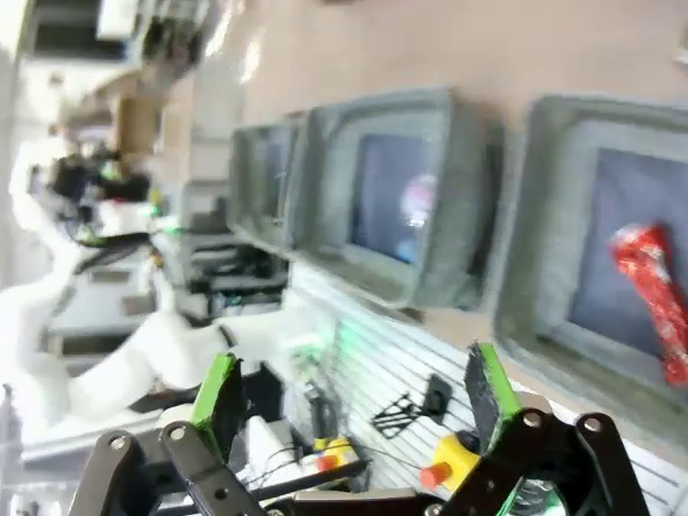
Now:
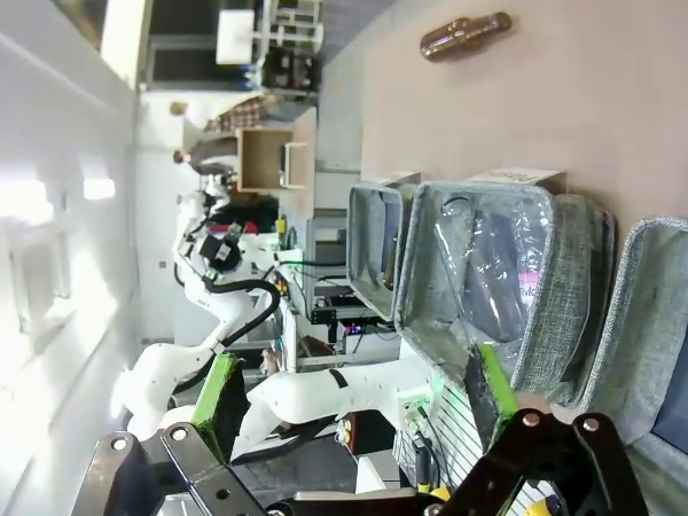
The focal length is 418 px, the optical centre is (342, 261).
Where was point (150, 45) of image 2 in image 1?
[34, 17]
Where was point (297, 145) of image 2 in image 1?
[174, 110]
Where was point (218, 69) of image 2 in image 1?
[98, 43]
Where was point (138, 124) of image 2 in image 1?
[15, 97]
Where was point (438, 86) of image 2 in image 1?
[330, 26]
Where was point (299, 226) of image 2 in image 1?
[175, 192]
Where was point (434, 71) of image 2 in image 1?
[327, 13]
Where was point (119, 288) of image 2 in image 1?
out of view
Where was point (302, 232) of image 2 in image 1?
[177, 197]
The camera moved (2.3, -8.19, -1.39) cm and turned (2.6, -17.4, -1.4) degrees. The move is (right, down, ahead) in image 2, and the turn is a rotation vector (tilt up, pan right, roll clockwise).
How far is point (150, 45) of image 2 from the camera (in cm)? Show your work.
Match in image 1: (34, 17)
Lens distortion: too large to triangulate
Depth ~ 427.1 cm
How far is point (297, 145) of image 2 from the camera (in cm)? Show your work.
Match in image 1: (174, 110)
Lens distortion: too large to triangulate
Depth ~ 218.2 cm
